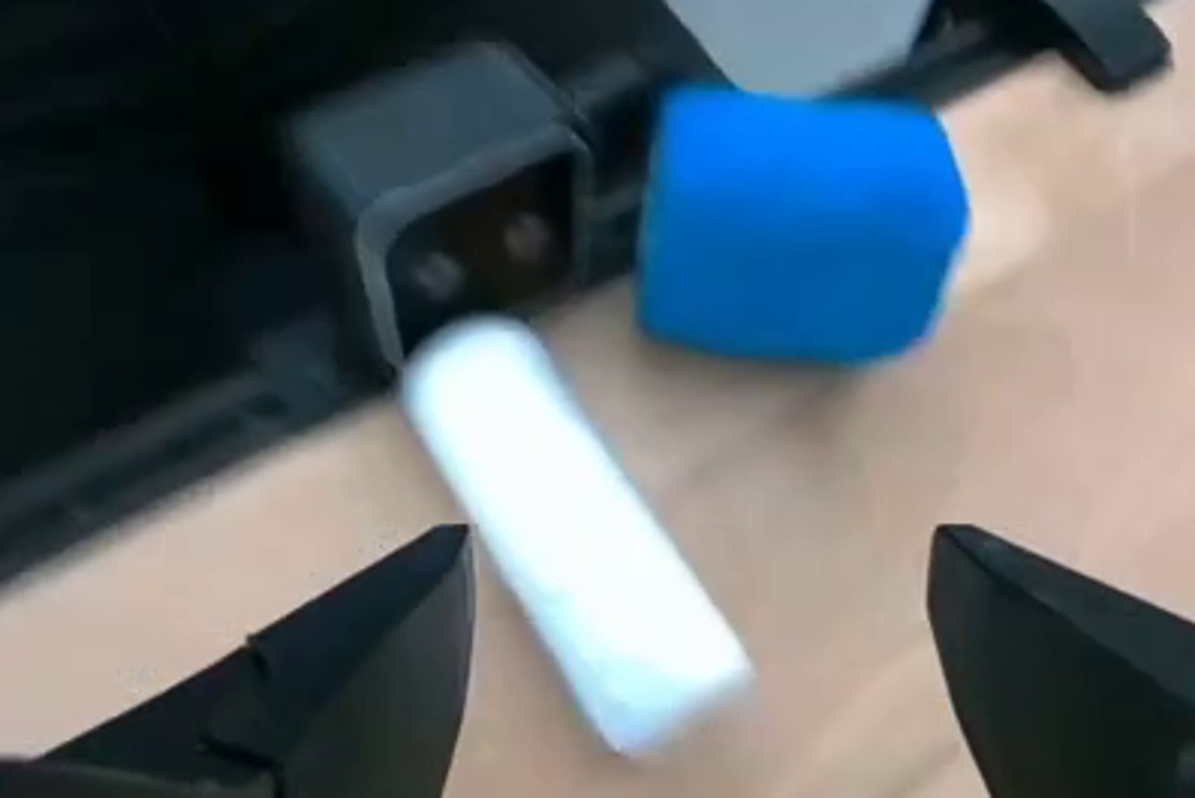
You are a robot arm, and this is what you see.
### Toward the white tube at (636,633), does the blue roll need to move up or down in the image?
Down

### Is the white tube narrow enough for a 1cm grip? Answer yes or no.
No

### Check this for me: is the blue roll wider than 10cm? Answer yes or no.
No

